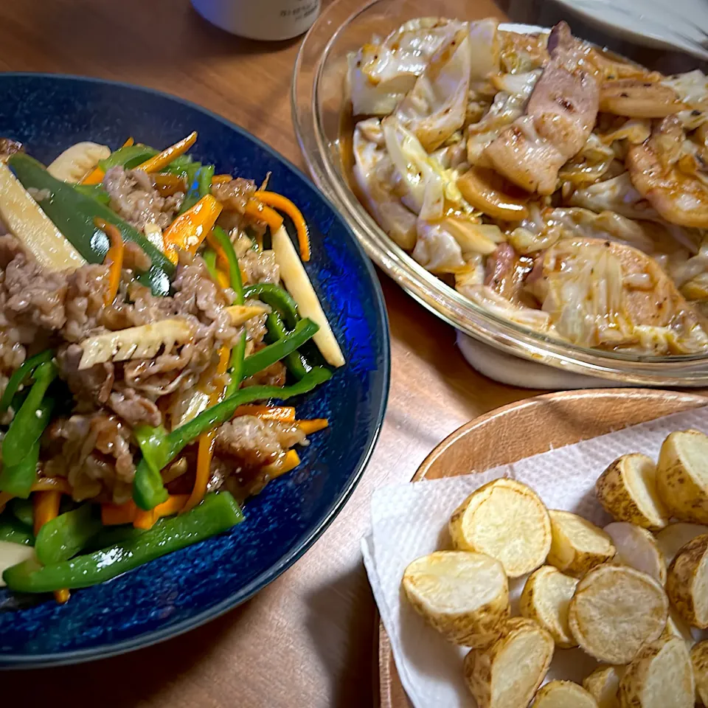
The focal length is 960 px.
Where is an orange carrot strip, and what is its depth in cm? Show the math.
Location: (207, 441)
Edges: (188, 510), (226, 346)
Apparent span = √((226 − 188)² + (510 − 346)²) = 168 px
Physical span ≈ 6.0 cm
Depth = focal length × physical span ÷ apparent span = 960 × 6.0 ÷ 168 = 34.3 cm
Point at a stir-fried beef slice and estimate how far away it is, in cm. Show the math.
Location: (549, 121)
Edges: (521, 187), (580, 43)
Apparent span = √((580 − 521)² + (187 − 43)²) = 156 px
Physical span ≈ 7.6 cm
Depth = focal length × physical span ÷ apparent span = 960 × 7.6 ÷ 156 = 46.8 cm
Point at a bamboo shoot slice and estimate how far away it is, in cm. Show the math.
Location: (305, 296)
Edges: (276, 232), (338, 365)
Apparent span = √((338 − 276)² + (365 − 232)²) = 147 px
Physical span ≈ 6.0 cm
Depth = focal length × physical span ÷ apparent span = 960 × 6.0 ÷ 147 = 39.2 cm
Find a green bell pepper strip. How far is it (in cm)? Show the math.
Location: (203, 424)
Edges: (133, 483), (321, 366)
Apparent span = √((321 − 133)² + (483 − 366)²) = 221 px
Physical span ≈ 7.7 cm
Depth = focal length × physical span ÷ apparent span = 960 × 7.7 ÷ 221 = 33.4 cm
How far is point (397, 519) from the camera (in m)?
0.356
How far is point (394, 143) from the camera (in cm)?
46.2
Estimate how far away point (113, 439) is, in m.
0.317
